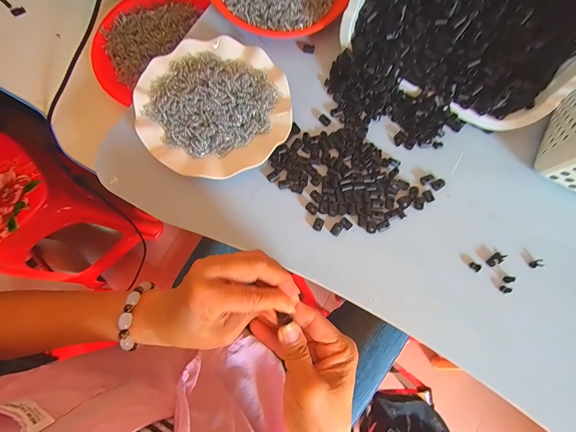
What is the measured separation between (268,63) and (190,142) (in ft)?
0.46

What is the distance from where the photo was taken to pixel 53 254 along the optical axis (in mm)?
967

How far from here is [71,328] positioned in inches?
9.96

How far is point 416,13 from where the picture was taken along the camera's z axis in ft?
1.04

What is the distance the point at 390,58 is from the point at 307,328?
1.065 ft

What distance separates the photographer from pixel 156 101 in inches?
13.06

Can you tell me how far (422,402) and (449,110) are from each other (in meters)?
0.60

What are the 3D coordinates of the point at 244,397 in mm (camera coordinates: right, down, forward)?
(-53, 224, 341)

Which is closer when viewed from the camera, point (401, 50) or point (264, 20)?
point (401, 50)

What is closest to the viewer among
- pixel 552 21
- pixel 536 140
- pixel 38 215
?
pixel 552 21

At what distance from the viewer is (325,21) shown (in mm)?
367

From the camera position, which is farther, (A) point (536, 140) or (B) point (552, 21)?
(A) point (536, 140)

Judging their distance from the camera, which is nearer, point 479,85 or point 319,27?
point 479,85

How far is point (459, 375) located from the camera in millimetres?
864

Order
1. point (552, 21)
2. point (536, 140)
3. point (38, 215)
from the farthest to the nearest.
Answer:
point (38, 215) → point (536, 140) → point (552, 21)

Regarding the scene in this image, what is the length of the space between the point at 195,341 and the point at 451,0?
1.399ft

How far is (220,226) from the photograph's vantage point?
333 millimetres

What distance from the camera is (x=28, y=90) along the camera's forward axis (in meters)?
0.65

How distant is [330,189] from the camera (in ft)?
1.10

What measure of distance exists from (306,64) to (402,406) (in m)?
0.68

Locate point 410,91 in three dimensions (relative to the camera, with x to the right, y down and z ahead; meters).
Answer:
(0.155, -0.158, 0.352)

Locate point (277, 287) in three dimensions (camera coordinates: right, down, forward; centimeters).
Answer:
(-0.9, 6.0, 23.4)

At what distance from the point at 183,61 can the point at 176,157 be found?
0.12 m
